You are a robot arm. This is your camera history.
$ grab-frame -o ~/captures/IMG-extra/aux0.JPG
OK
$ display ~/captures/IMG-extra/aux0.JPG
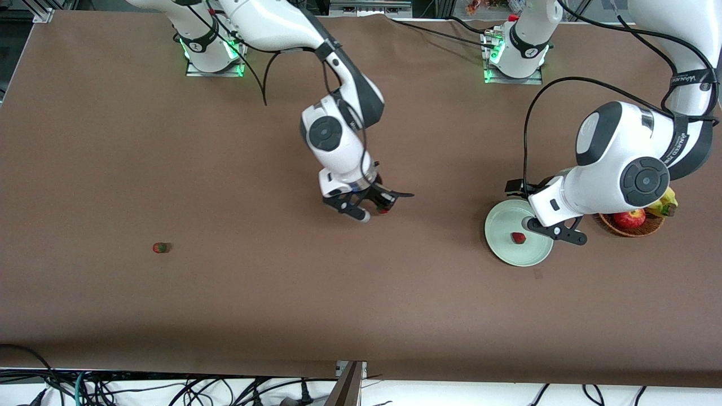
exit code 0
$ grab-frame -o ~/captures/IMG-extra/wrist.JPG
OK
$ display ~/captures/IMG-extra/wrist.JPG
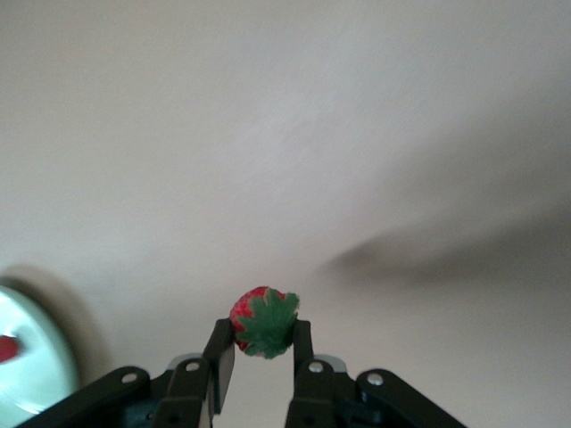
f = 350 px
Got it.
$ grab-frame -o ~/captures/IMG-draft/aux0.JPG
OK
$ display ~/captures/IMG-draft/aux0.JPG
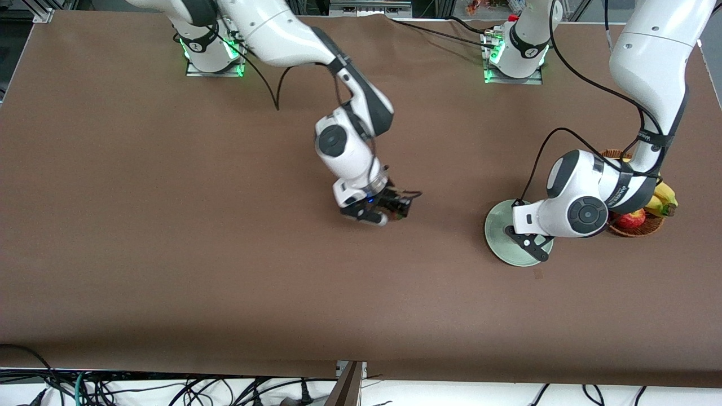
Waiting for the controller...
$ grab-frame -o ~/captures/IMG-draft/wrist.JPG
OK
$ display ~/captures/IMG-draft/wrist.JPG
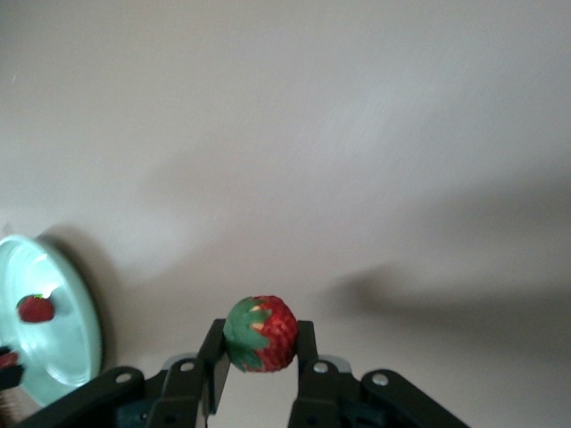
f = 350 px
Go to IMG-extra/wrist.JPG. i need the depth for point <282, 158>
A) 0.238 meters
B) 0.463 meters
A) 0.238 meters
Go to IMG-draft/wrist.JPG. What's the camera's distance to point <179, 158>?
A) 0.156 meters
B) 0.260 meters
B) 0.260 meters
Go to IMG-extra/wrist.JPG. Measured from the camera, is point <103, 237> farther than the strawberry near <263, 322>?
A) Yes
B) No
A) Yes
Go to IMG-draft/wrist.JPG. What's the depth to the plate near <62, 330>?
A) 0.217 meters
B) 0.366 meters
B) 0.366 meters
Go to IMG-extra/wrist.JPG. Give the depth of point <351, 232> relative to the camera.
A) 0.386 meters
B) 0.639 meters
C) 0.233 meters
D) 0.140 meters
C) 0.233 meters
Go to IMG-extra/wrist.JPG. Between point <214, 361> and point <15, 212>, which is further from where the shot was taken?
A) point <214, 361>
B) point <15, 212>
B) point <15, 212>
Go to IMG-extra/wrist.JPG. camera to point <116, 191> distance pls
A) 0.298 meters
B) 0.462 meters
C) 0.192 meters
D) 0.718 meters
A) 0.298 meters
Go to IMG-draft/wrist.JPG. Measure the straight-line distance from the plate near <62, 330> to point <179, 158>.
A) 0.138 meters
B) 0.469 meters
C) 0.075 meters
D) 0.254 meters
D) 0.254 meters
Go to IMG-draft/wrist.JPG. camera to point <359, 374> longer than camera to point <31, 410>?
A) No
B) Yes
A) No
